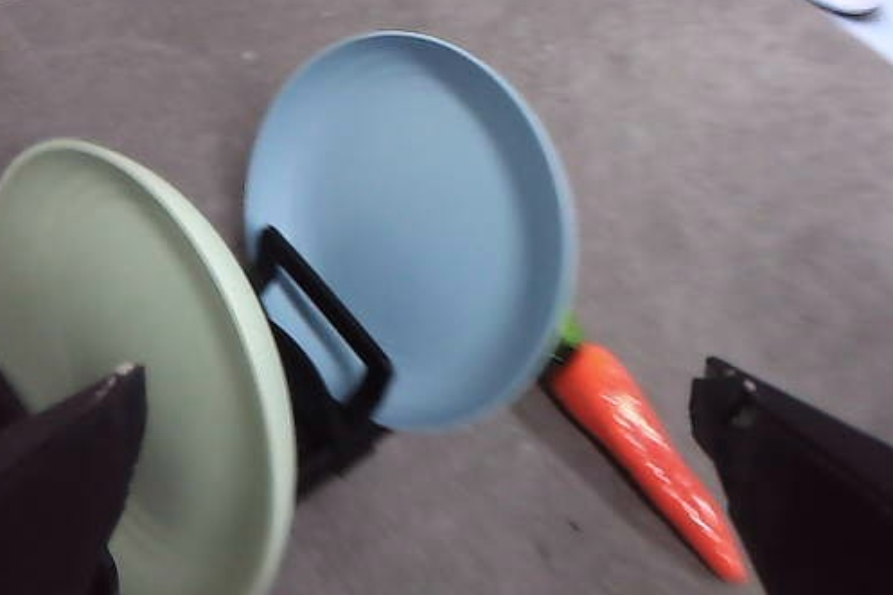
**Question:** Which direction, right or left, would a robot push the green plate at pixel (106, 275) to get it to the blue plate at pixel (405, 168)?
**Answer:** right

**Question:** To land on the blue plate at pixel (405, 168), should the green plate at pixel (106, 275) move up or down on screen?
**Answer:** up

